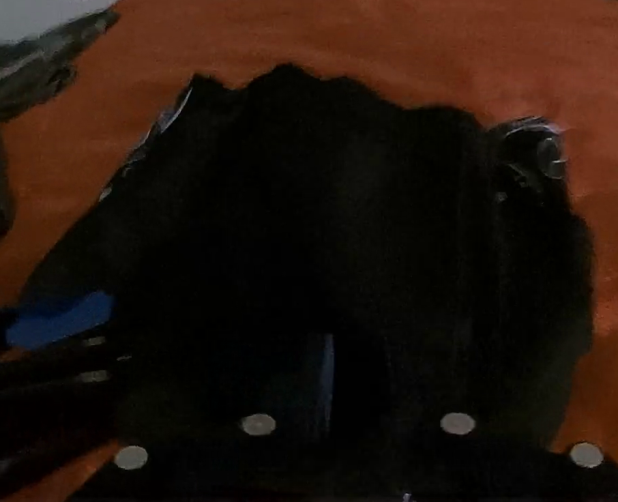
(1) how much further back is the point at x=71, y=59 compared to the point at x=564, y=314
No need to be exact.
Solution: Depth difference is 29cm.
(2) how far away is the point at x=378, y=76 from the camera in this shot
No need to be exact.
Solution: Estimated at 28cm.
(3) What is the distance between the camera and the point at x=71, y=137? No need to be exact.
Solution: Depth: 31cm.
(4) Checking: how far is the point at x=71, y=137 from the point at x=615, y=141? No need to be exact.
Solution: About 43cm apart.
